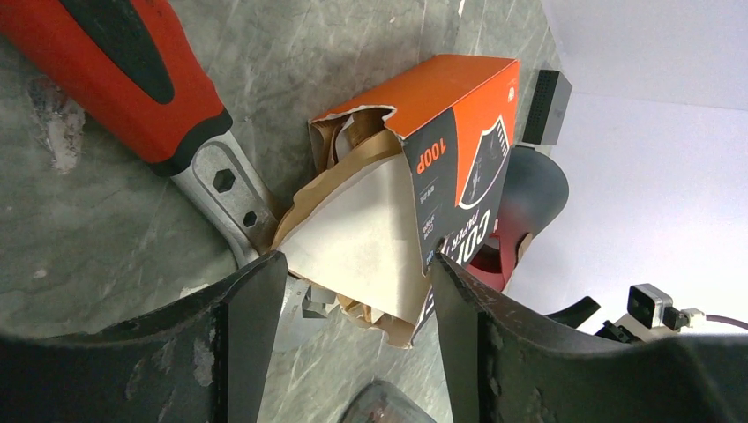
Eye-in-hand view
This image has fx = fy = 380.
- Give me the range from the camera to the steel adjustable wrench. Tell me briefly.
- Depth: 8.8 centimetres.
- Whether the steel adjustable wrench is to the gripper's right.
- no
